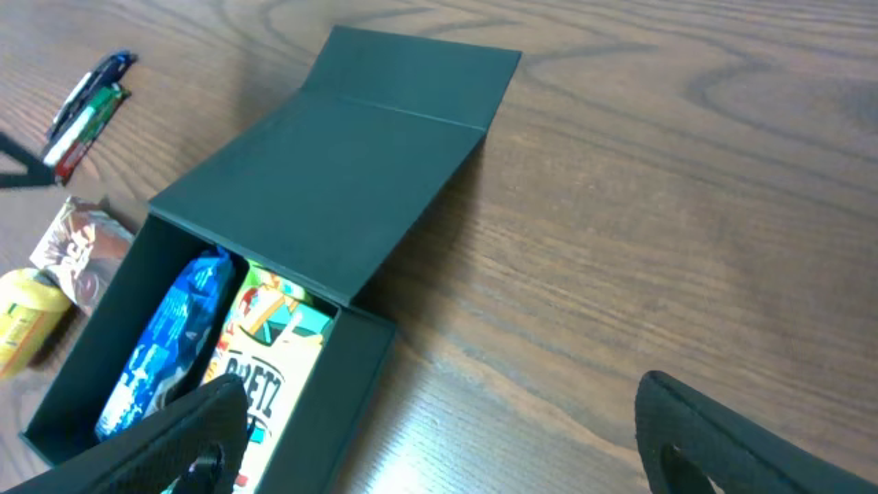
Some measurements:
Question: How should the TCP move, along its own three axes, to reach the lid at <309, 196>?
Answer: 9.3 centimetres to the left, 3.1 centimetres down and 23.6 centimetres forward

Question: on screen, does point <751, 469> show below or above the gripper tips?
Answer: below

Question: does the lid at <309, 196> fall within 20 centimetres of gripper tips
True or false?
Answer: false

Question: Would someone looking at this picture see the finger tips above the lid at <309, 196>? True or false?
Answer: false

